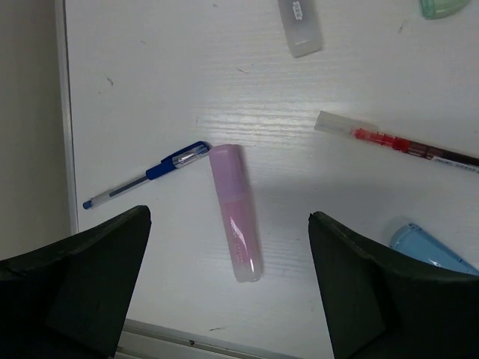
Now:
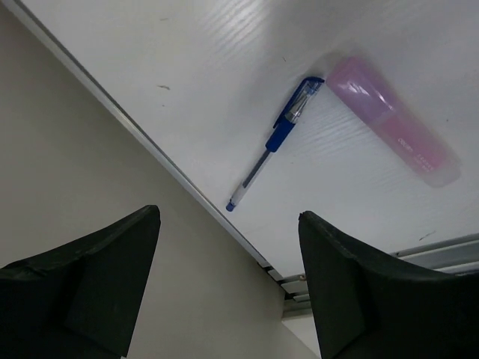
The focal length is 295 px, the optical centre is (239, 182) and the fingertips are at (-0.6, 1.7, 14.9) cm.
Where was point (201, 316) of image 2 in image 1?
out of view
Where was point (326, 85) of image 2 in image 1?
[208, 154]
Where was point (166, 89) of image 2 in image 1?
[110, 83]
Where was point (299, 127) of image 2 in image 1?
[178, 174]
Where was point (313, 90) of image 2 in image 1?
[199, 152]
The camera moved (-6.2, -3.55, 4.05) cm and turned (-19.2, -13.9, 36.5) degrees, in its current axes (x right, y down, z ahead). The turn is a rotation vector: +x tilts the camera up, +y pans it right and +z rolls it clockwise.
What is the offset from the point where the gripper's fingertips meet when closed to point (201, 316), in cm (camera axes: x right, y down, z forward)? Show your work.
Match in image 1: out of view, so can't triangulate
Depth by eye ≈ 30.2 cm
Right of the camera ≈ -3.9 cm
Down from the camera ≈ 13.9 cm
From the fingertips = (right, down, depth) − fingertips = (-3.9, 13.9, 30.2) − (-0.6, 1.7, 14.9) = (-3.3, 12.2, 15.3) cm
Would the fingertips close on that exact spot? no
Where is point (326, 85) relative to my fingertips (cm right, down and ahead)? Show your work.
Match in image 1: (208, 154)
Lens distortion: small
With the camera's turn undone = (208, 154) rotated by (19.2, 13.9, -36.5) degrees = (232, 58)
Disparity in x = 232 − 326 = -94 px
Pixels from centre = 232 − 239 = -7 px
Depth = (focal length × move right − pixels from centre × move ahead) / disparity = (295 × (-6.2) − (-7) × 4.05) / (-94) = (-1829 − (-28.35)) / (-94) = -1800.65 / (-94) = 19.2 cm
Right of the camera = (x − centre x) × depth / focal length = (326 − 239) × 19.2 / 295 = 5.7 cm
Down from the camera = (y − centre y) × depth / focal length = (85 − 182) × 19.2 / 295 = -6.3 cm
From the fingertips = (right, down, depth) − fingertips = (5.7, -6.3, 19.2) − (-0.6, 1.7, 14.9) = (6.3, -8.0, 4.3) cm
Would the fingertips close on that exact spot? no
